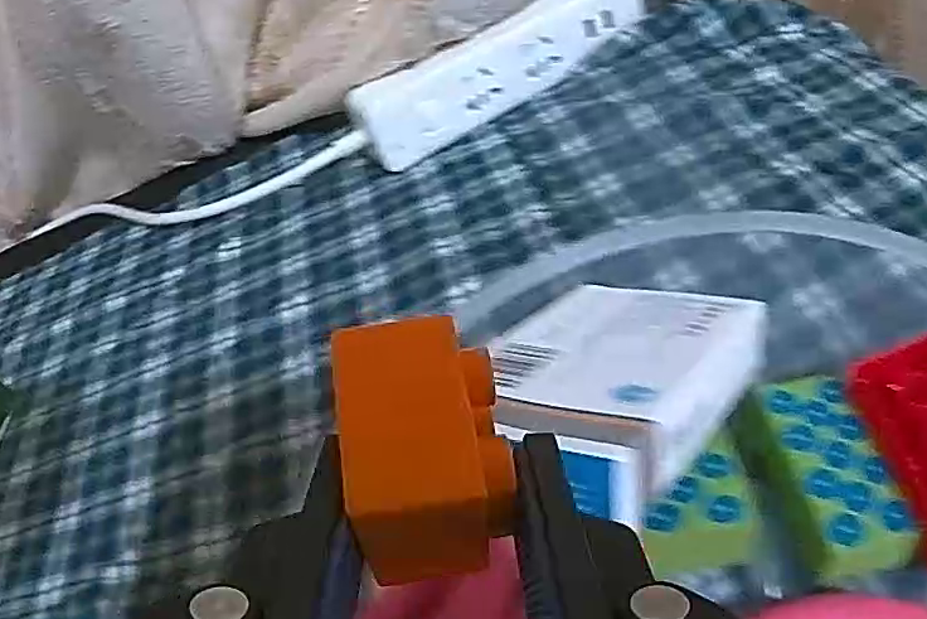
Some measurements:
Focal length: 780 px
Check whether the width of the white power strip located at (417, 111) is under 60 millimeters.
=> yes
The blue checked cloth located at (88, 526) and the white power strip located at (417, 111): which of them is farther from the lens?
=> the white power strip
